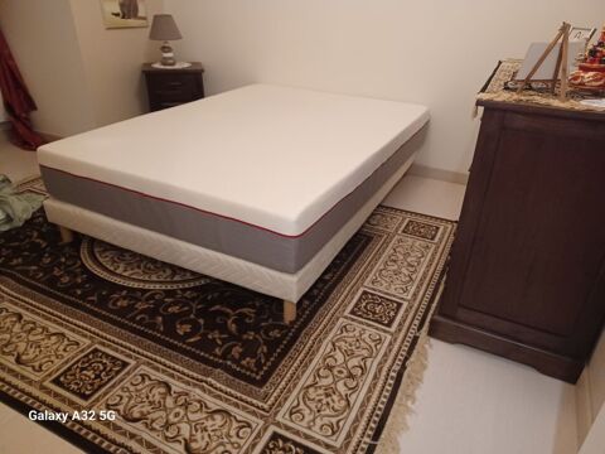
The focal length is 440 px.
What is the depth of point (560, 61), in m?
1.320
